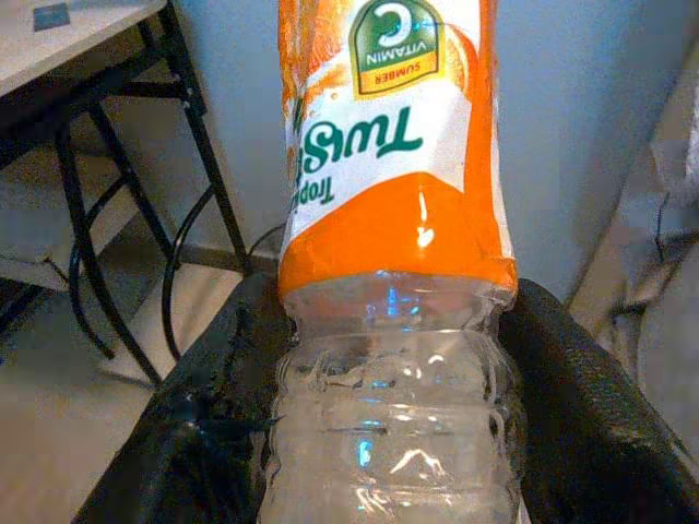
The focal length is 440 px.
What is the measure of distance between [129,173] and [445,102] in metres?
0.97

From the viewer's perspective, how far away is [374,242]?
2.70 inches

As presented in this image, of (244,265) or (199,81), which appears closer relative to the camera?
(199,81)

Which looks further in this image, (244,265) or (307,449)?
(244,265)

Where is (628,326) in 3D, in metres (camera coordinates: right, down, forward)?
(0.395, 0.097, 0.621)

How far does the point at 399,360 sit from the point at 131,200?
1003mm

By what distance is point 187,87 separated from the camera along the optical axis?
2.357ft

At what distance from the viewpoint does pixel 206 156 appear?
80.0 cm

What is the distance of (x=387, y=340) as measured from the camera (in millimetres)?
68

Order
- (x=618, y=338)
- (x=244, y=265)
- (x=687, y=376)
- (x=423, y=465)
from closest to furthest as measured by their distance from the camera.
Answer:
1. (x=423, y=465)
2. (x=687, y=376)
3. (x=618, y=338)
4. (x=244, y=265)

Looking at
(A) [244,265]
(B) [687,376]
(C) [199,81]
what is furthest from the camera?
(A) [244,265]

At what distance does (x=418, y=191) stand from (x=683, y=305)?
1.887ft

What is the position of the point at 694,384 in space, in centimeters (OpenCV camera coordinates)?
(36.1, 13.2, 46.1)

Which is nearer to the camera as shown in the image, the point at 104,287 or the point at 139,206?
the point at 104,287

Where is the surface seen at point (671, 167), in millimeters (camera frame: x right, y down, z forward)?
(352, -99, 480)

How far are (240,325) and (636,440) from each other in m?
0.06

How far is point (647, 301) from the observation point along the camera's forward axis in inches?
22.50

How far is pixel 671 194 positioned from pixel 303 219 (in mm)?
548

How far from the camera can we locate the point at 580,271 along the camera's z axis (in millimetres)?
839

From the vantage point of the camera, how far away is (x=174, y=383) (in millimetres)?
64

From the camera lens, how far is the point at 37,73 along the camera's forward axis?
1.557ft

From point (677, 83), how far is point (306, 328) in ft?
2.28

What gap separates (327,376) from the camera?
0.231ft
